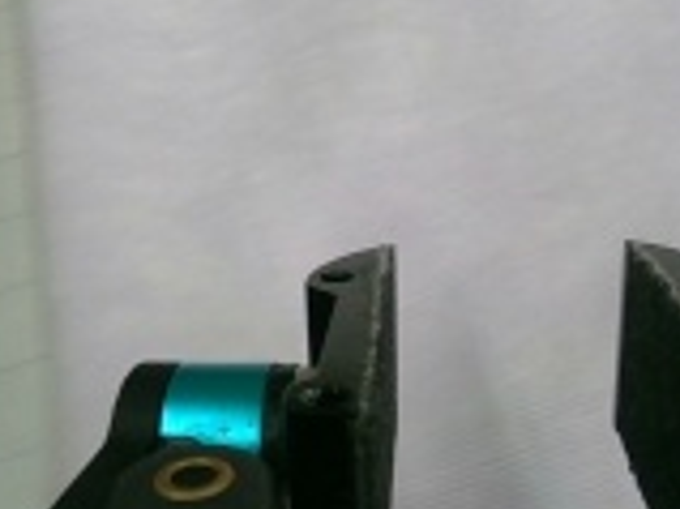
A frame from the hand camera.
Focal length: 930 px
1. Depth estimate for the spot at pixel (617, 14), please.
approx. 219 millimeters
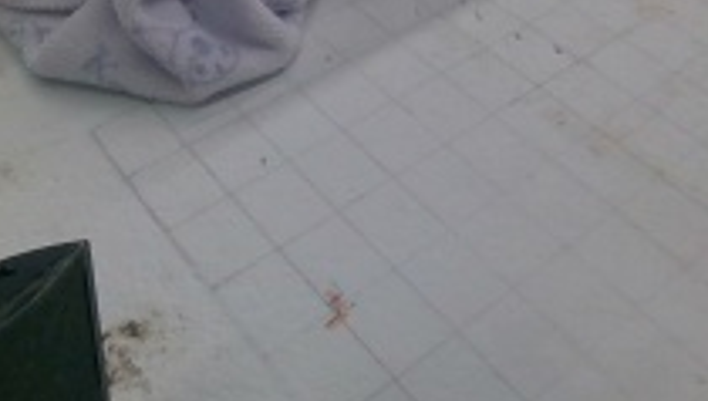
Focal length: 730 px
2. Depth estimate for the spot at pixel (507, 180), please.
approx. 206 millimeters
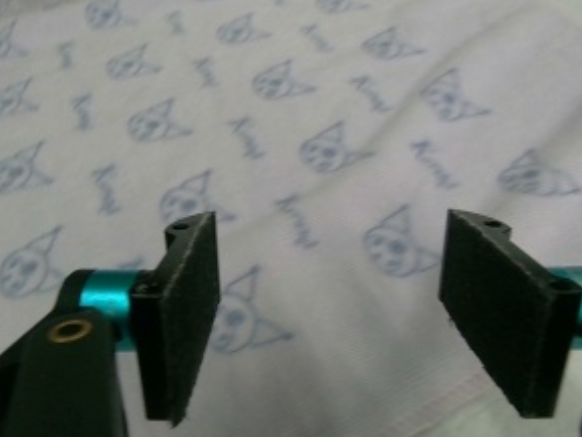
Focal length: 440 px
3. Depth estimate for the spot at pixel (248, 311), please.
approx. 139 millimeters
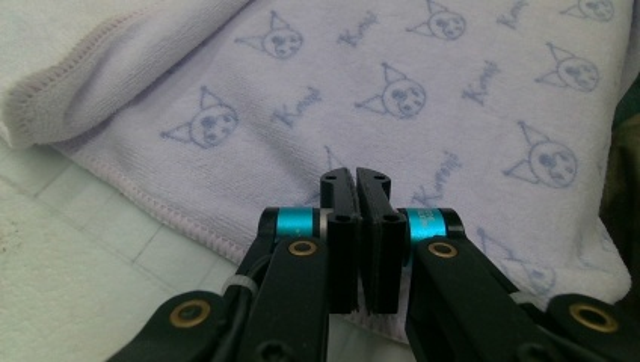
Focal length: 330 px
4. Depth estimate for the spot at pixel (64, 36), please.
approx. 144 millimeters
